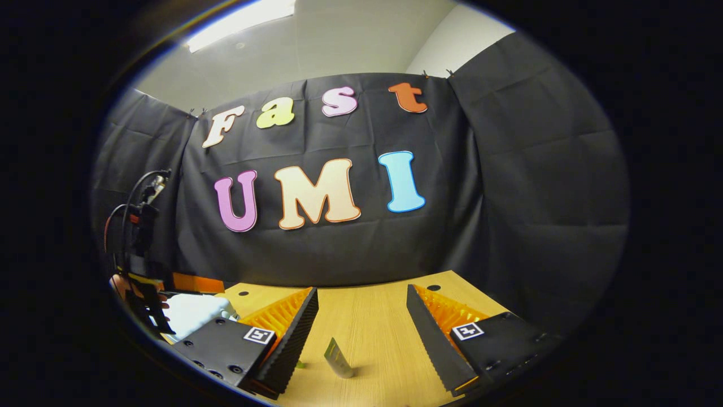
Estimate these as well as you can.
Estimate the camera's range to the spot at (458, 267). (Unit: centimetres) approximately 78.7 cm
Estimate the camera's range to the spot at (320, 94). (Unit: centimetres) approximately 82.1 cm
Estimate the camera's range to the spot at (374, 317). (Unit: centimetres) approximately 50.1 cm
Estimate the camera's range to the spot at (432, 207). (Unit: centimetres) approximately 77.8 cm
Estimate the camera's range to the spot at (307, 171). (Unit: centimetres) approximately 77.9 cm
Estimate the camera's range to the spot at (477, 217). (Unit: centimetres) approximately 80.6 cm
